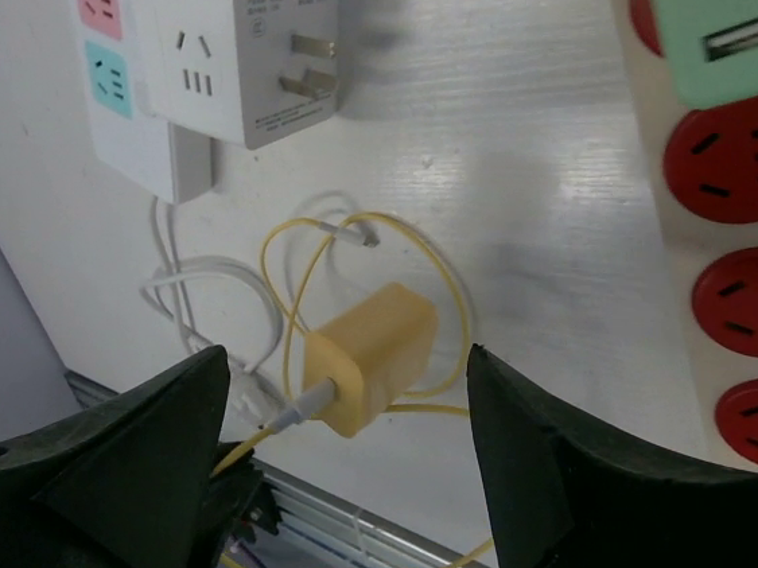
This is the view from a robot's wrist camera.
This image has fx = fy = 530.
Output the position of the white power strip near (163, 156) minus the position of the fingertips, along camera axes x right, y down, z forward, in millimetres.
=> (-106, -93, 142)
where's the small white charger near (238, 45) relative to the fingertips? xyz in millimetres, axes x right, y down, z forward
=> (-39, -106, 36)
